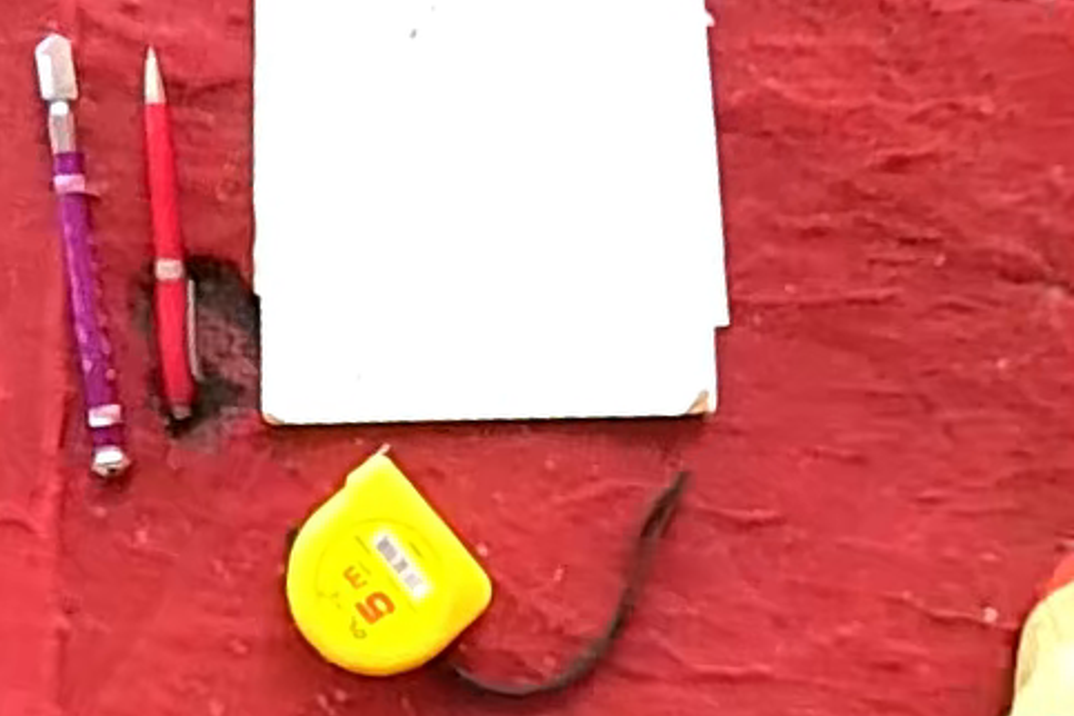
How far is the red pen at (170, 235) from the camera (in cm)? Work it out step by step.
Edge pixels: (156, 53), (177, 424)
Actual size parallel to the image plane: about 14.2 cm
Size in the image = sqrt((177 - 156)^2 + (424 - 53)^2) = 372 px
Focal length: about 1270 px
Depth = focal length * actual size / size in the image = 1270 * 14.2 / 372 = 48.5 cm
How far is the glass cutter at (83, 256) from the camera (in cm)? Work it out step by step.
Edge pixels: (49, 32), (111, 480)
Actual size parallel to the image plane: about 17.0 cm
Size in the image = sqrt((111 - 49)^2 + (480 - 32)^2) = 452 px
Depth = focal length * actual size / size in the image = 1270 * 17.0 / 452 = 47.8 cm
